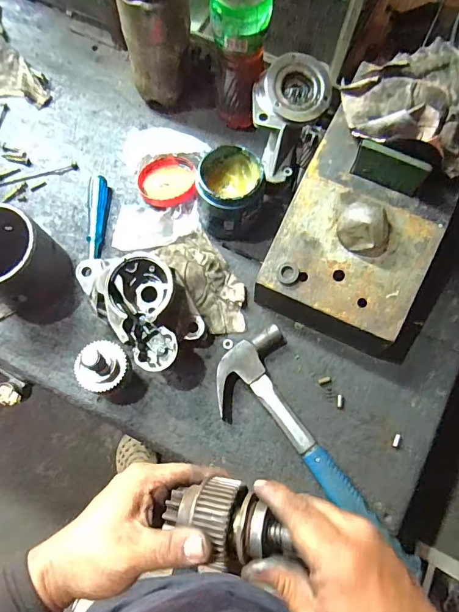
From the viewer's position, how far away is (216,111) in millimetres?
688

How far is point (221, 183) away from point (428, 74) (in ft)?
0.921

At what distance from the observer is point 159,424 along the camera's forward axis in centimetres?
53.6

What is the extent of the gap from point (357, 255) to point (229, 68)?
332mm

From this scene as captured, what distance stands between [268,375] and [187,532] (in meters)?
0.270

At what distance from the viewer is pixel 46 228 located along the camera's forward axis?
63.0 cm

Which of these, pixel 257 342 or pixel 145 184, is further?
pixel 145 184

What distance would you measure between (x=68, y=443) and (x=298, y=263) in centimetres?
113.6

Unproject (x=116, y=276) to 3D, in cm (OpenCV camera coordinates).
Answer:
(-13.6, -3.5, 50.1)

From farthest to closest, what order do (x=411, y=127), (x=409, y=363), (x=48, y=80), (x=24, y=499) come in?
(x=24, y=499), (x=48, y=80), (x=409, y=363), (x=411, y=127)

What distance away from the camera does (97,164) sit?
0.661 m

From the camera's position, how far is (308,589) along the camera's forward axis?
0.287 meters

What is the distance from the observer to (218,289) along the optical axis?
583mm

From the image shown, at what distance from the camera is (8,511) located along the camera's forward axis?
126.7cm

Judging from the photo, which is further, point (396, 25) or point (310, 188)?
point (396, 25)

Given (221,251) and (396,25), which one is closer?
(221,251)

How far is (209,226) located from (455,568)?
1039 mm

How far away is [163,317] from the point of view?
53.7 centimetres

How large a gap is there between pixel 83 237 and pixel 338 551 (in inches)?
20.73

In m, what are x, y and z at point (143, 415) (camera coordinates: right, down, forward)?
(-0.113, 0.143, 0.542)

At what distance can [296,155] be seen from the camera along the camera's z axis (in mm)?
602

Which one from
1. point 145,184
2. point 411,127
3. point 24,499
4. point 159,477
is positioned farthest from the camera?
point 24,499

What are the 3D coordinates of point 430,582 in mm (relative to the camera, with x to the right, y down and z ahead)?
(521, 719, 1080)
